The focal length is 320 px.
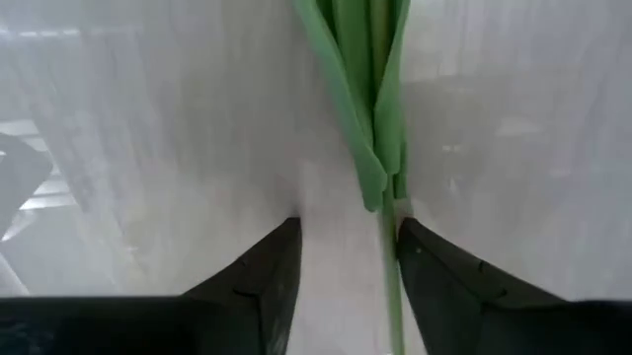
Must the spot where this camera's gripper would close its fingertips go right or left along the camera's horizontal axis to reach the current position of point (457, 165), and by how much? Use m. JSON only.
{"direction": "right", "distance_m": 0.032}

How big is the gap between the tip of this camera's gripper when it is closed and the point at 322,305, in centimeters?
3.7

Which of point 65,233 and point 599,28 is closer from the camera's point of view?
point 599,28

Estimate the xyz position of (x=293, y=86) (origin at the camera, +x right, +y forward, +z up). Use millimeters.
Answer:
(-7, 85, 24)

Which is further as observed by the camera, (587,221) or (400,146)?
(587,221)

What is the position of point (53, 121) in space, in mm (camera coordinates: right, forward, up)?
(-73, 87, 16)

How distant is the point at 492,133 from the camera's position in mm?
93

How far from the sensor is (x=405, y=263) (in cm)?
9.6

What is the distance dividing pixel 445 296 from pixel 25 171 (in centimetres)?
12.2

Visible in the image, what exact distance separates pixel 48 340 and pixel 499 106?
0.342ft

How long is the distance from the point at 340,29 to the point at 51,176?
94 mm

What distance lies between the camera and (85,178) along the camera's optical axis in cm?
9.6

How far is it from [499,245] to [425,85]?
0.067 meters

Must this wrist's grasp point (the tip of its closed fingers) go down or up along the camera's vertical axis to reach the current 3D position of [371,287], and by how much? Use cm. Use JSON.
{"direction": "down", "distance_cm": 2.3}

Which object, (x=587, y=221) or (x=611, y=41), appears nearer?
(x=611, y=41)

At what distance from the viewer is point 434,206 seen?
0.342ft

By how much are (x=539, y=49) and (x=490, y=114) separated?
19mm

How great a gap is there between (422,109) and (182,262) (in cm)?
9.5

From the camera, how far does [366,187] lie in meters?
0.095

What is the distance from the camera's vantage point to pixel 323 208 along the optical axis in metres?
0.103

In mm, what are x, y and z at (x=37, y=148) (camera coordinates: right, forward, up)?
(-81, 91, 9)

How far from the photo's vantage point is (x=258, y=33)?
78mm

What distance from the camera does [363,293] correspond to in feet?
0.402

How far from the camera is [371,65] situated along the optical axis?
0.079 m

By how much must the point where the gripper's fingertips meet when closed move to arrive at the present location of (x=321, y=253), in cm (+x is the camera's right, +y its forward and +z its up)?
(-1.0, 0.3, -0.8)
